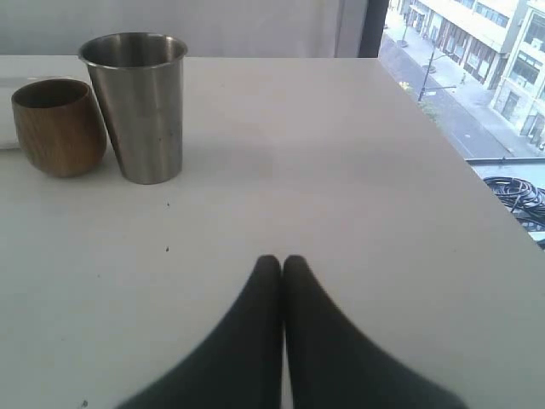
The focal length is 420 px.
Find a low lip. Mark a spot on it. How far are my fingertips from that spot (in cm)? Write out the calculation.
Where the fingertips would meet: pixel (277, 303), depth ≈ 12.0 cm
Low lip: pixel (184, 46), depth ≈ 37.3 cm
Forward = object depth - fingertip depth = 37.3 - 12.0 = 25.3 cm
Right of the fingertips ≈ -7.9 cm
Down from the fingertips ≈ -15.7 cm
Straight-line distance = √(forward² + right² + down²) = √(25.3² + (-7.9)² + (-15.7)²) = 30.8 cm
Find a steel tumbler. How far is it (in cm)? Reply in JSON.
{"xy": [134, 68], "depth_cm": 32.4}
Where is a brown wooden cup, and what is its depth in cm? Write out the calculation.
Position in the image: (61, 132)
Edges: (48, 80), (71, 175)
Span in pixels = √((71 - 48)² + (175 - 80)²) = 98 px
Real span ≈ 9.3 cm
Distance from the camera = focal length × real span / span in pixels = 420 × 9.3 / 98 = 39.9 cm
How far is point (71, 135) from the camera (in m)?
0.38
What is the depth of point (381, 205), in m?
0.42
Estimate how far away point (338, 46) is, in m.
0.80
